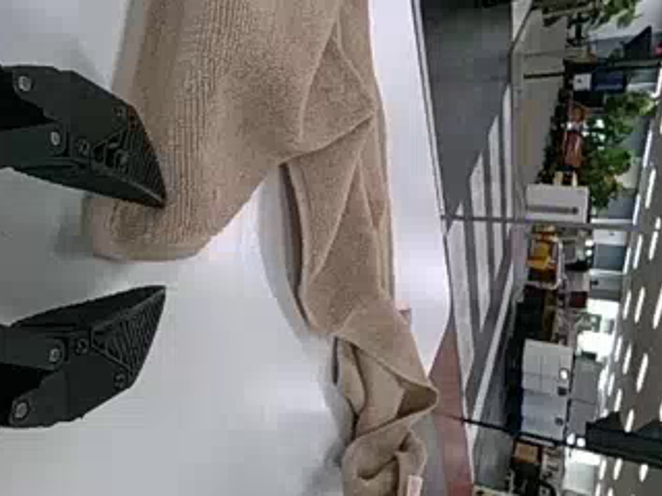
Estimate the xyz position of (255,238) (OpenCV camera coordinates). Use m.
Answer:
(-0.049, -0.006, 0.289)

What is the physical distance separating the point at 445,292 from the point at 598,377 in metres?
9.825

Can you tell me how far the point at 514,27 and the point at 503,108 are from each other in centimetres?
121.0

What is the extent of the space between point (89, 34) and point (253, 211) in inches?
5.14

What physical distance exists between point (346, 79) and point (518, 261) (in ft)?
26.022

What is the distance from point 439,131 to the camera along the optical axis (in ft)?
11.208

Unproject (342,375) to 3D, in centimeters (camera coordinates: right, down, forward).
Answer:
(1.0, 11.1, 39.2)

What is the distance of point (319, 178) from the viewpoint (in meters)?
0.291

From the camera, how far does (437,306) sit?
674mm

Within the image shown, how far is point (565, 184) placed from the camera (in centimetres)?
830.4

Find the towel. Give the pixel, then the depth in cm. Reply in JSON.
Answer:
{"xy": [220, 112], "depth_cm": 19.7}

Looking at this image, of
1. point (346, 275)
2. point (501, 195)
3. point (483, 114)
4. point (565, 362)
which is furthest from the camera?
point (565, 362)

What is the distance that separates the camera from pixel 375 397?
0.411 m

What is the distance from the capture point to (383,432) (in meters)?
0.415

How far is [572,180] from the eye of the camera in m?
8.392

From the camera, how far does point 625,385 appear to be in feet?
28.979

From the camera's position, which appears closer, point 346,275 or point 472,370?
point 346,275

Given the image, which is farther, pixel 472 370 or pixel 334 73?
pixel 472 370
